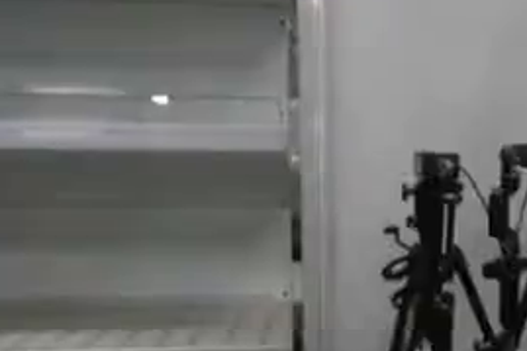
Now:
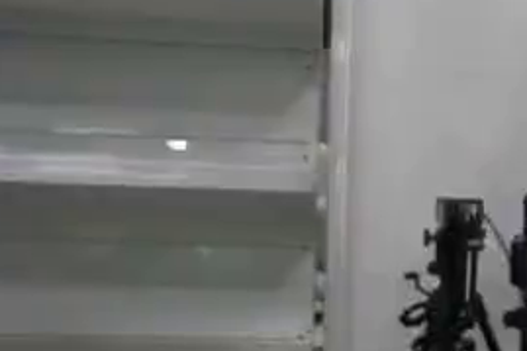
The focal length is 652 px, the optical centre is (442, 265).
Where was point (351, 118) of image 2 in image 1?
[328, 73]
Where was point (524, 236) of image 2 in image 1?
[501, 188]
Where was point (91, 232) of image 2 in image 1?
[69, 195]
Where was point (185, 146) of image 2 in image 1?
[166, 102]
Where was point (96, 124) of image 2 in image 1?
[68, 85]
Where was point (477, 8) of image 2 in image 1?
out of view
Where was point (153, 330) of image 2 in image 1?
[138, 291]
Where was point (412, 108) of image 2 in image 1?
[389, 61]
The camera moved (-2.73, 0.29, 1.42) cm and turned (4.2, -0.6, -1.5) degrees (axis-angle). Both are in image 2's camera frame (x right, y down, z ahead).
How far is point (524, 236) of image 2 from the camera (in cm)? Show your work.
Match in image 1: (501, 188)
Lens distortion: small
Corrected for the turn = (501, 188) rotated by (-4.2, 0.6, 1.5) degrees = (509, 238)
Parallax in x = 509 − 524 = -15 px
Pixels from centre = 509 − 442 = 67 px
Depth = (focal length × move right − pixels from centre × move ahead) / parallax = (652 × (-2.73) − 67 × 1.42) / (-15) = (-1779.96 − 95.14) / (-15) = -1875.1 / (-15) = 125.0 cm
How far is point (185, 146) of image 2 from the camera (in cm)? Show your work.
Match in image 1: (166, 102)
Lens distortion: small
Corrected for the turn = (166, 102) rotated by (-4.2, 0.6, 1.5) degrees = (182, 146)
Parallax in x = 182 − 185 = -3 px, too small to triangulate
Depth by eye ≈ 140.7 cm
